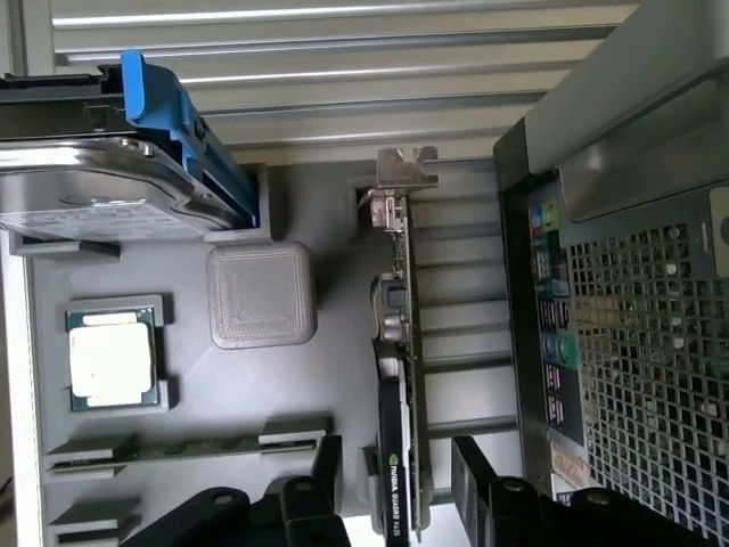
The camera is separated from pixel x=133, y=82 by 10.2 cm.
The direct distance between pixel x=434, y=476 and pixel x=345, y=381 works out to 7.9 cm.
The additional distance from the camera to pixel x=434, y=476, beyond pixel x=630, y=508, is 17.7 cm.
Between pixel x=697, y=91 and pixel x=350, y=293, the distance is 18.3 cm.
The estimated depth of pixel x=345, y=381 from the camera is 26.0 cm.
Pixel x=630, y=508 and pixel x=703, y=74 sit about 10.8 cm from each other.
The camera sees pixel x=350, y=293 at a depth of 26.3 cm.
